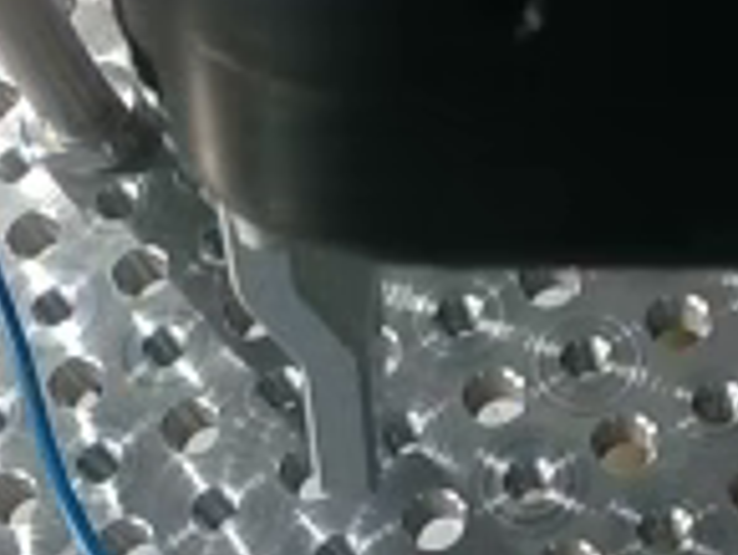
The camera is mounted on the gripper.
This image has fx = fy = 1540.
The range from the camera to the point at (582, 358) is 0.219m.
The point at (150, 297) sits 0.239m from the camera.
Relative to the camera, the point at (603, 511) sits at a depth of 0.206m.
